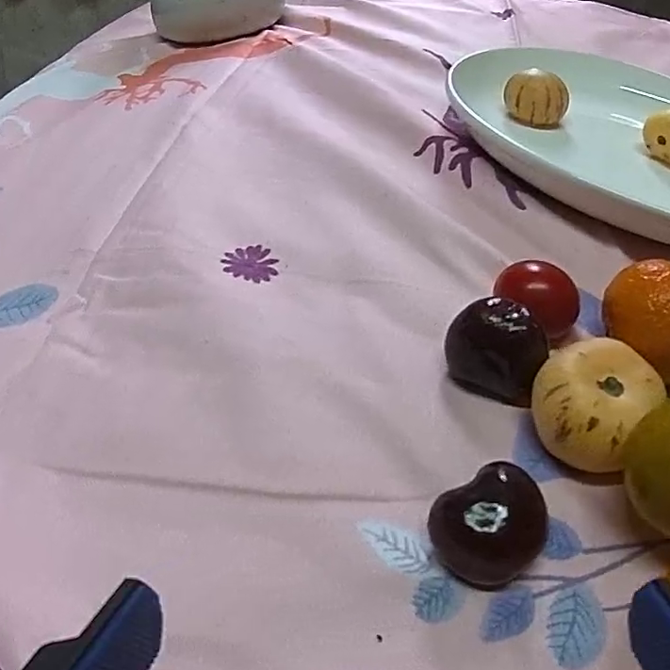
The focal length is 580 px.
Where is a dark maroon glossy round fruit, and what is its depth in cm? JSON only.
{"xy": [489, 523], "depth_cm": 14.7}
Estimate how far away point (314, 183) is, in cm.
28.0
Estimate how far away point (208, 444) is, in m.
0.180
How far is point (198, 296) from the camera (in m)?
0.223
